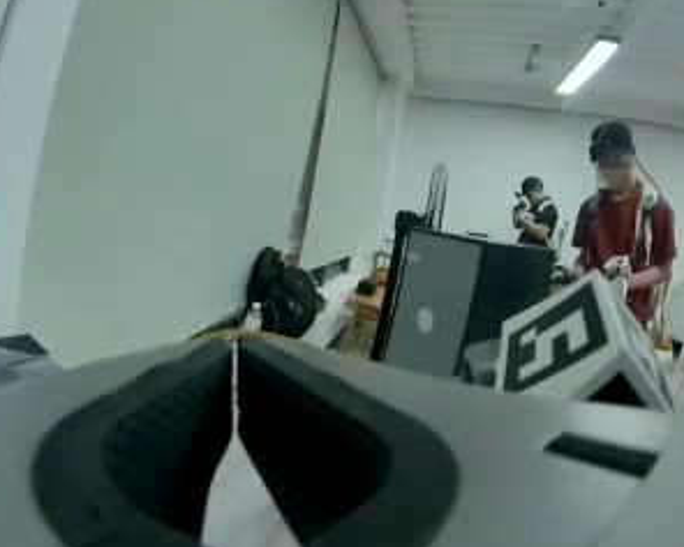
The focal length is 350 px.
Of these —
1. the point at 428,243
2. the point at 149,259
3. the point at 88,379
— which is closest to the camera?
the point at 88,379

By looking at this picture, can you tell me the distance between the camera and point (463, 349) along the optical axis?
1085mm

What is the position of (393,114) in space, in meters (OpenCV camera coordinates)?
(0.581, -1.535, 3.301)

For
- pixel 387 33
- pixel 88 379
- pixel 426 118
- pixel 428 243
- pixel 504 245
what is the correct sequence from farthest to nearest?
1. pixel 426 118
2. pixel 387 33
3. pixel 428 243
4. pixel 504 245
5. pixel 88 379

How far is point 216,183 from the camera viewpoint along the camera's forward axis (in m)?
1.064

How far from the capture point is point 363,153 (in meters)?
3.051

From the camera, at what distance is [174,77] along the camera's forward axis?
2.381ft

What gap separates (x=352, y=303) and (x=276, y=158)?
5.003ft

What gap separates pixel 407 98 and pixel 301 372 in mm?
4328

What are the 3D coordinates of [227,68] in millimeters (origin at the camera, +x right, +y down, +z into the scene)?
(-341, -652, 934)

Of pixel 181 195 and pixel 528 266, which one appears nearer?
pixel 181 195

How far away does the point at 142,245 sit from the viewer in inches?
32.04

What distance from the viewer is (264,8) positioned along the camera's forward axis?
3.402ft

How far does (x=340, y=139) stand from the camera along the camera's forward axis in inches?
91.21

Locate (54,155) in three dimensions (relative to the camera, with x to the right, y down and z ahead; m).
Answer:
(-0.537, -0.198, 0.480)

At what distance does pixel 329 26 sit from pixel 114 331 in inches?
75.26

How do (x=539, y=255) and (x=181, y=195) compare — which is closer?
(x=181, y=195)

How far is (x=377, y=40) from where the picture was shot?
8.241 feet

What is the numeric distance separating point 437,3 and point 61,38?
2.914 metres

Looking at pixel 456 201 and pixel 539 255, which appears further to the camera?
pixel 456 201

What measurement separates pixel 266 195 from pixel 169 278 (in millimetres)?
648

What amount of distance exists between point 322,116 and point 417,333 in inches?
52.39

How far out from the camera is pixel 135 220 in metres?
0.759
